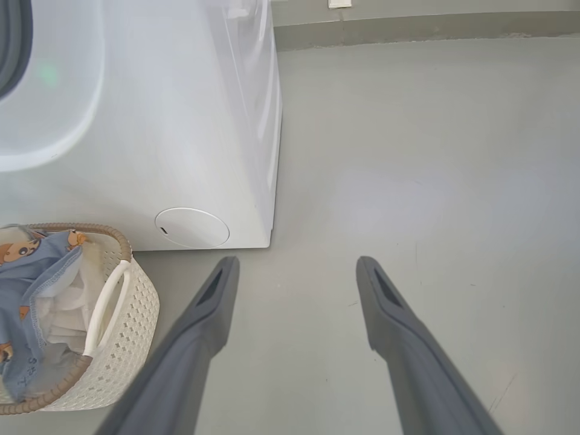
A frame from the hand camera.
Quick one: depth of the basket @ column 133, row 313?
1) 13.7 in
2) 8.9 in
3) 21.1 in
1
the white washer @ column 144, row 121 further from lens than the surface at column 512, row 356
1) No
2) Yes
1
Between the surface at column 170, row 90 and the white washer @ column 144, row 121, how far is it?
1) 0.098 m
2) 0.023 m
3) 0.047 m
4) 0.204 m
3
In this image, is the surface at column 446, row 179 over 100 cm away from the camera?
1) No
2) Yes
1
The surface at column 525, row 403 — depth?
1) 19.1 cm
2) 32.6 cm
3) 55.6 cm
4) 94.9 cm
2
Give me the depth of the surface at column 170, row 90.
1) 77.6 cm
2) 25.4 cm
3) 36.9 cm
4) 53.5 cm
2
